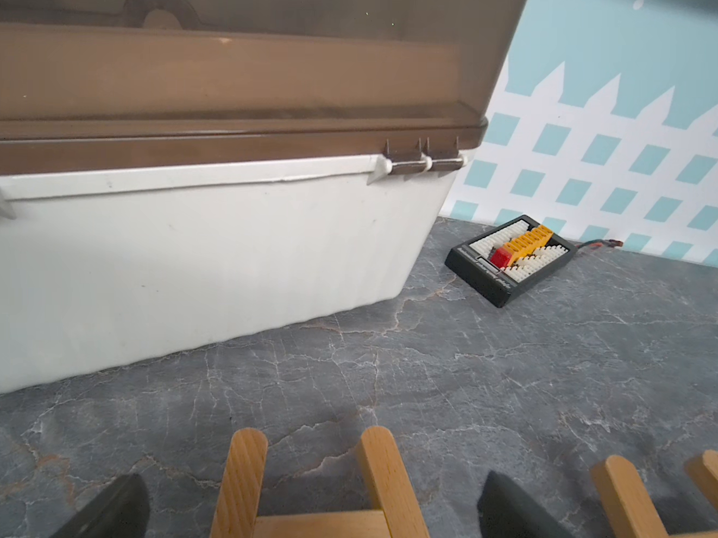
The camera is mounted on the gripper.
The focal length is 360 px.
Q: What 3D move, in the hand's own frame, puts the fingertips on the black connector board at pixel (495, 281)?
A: right: 16.4cm / down: 5.1cm / forward: 22.9cm
